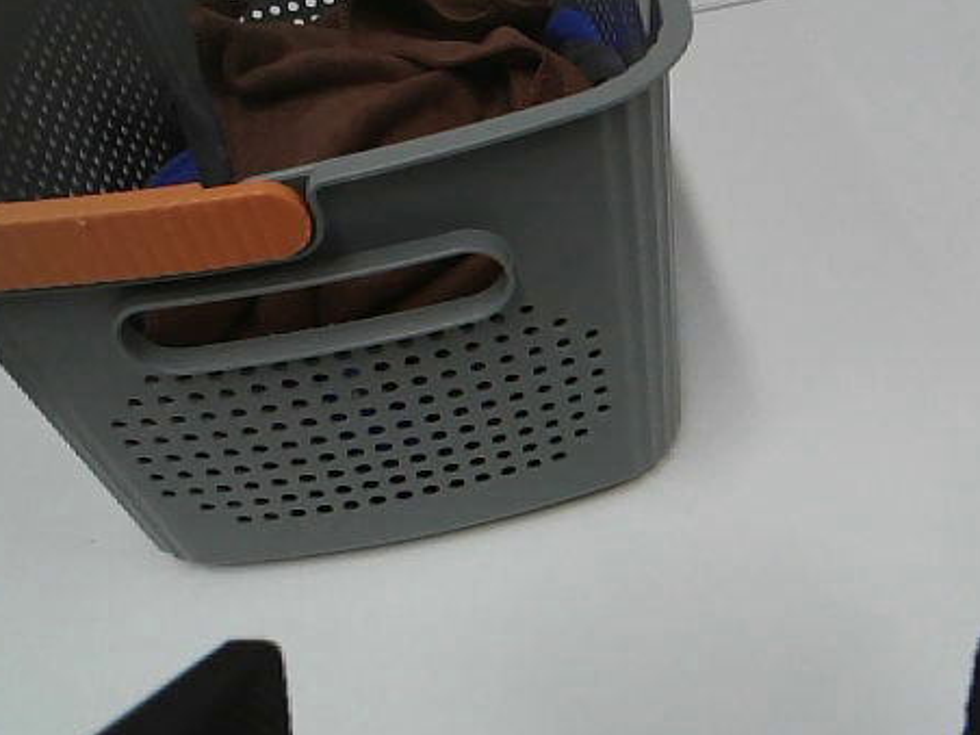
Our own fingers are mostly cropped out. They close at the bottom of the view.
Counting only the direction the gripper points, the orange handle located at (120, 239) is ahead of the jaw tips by 8 inches.
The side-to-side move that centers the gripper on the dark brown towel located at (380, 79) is 4 inches left.
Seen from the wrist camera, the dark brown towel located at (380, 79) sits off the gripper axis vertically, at 2 inches up.
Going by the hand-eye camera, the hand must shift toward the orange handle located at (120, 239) up.
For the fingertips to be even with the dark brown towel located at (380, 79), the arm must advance 15 inches.
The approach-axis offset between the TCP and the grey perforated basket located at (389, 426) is 10 inches.
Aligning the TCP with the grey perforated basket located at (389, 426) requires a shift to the left.
